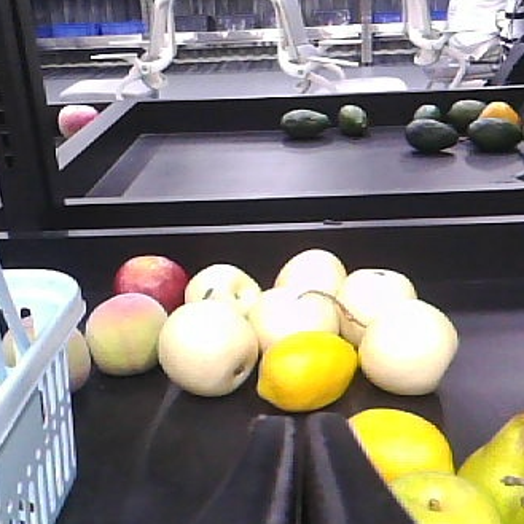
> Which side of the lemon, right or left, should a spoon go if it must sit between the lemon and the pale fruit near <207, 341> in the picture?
left
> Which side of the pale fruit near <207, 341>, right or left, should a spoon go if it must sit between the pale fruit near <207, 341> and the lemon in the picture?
right
